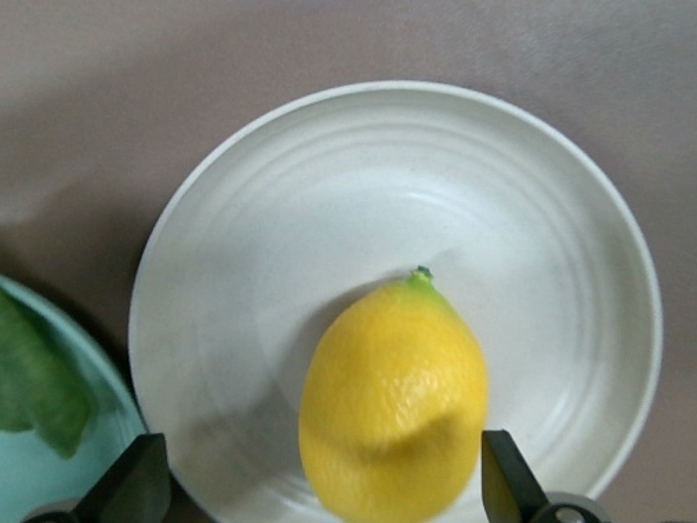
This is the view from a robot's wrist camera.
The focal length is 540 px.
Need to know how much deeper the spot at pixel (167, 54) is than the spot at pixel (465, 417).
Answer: My estimate is 39 mm.
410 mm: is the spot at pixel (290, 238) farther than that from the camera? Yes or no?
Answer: No.
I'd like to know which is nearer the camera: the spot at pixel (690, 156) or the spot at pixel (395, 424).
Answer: The spot at pixel (395, 424) is nearer the lens.
